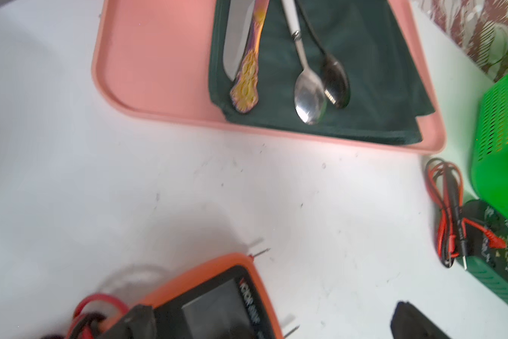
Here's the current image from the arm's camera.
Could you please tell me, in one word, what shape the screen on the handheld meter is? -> Rectangular
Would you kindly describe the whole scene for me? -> A white tabletop holds a pink tray at the top, with a dark green cloth and some cutlery on it. An orange and black meter lies near the bottom edge, and bundled red and black leads sit on the right beside some green objects. Dark gripper tips show at the bottom of the view.
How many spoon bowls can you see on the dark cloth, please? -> Two spoon bowls
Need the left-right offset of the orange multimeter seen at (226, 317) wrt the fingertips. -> 2.7 cm left
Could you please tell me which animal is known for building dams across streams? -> Beavers are known for building dams across streams.
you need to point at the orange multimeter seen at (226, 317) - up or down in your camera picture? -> down
